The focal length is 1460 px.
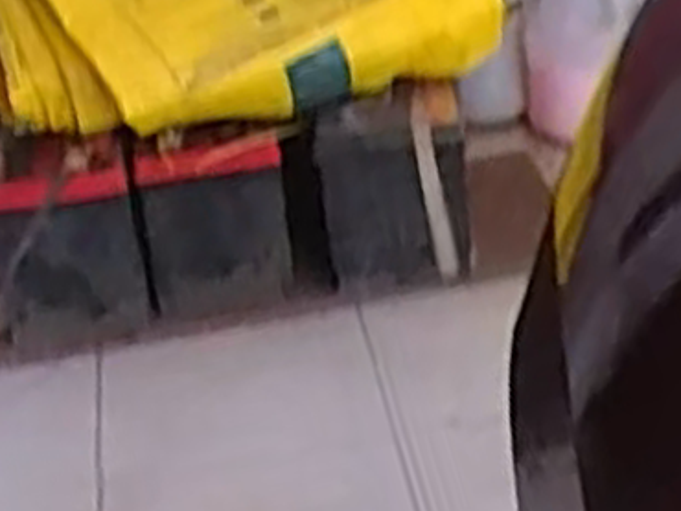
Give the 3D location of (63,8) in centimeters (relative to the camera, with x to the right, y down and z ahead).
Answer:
(-28.4, -25.3, 148.3)

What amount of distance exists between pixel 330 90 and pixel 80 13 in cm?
27.5

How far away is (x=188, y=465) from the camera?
4.725 feet

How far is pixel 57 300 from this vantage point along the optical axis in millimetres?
1540

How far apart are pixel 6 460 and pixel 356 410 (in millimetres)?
355

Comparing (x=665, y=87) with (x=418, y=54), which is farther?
(x=418, y=54)

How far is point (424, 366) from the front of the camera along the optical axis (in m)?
1.555

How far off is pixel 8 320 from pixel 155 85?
1.001 ft

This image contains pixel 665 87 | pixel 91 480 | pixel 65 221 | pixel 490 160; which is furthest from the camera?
pixel 490 160

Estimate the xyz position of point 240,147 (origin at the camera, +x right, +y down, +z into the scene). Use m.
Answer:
(-0.106, -0.114, 1.538)

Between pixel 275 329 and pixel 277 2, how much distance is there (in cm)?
35.7

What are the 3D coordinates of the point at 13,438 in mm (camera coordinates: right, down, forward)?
(-328, 183, 1466)

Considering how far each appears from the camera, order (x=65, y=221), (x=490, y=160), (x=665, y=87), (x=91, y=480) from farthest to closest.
1. (x=490, y=160)
2. (x=65, y=221)
3. (x=91, y=480)
4. (x=665, y=87)

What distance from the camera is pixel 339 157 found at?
1.552m

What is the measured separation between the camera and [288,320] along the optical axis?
1610 millimetres

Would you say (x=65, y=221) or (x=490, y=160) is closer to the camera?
(x=65, y=221)

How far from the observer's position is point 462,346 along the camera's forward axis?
156.5 centimetres

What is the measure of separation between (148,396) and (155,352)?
2.65 inches

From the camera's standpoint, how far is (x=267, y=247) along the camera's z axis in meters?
1.575

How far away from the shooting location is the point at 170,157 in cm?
152.4

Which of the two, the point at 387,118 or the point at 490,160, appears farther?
the point at 490,160

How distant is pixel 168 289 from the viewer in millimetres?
1603

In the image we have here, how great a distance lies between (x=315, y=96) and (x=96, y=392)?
1.269 feet
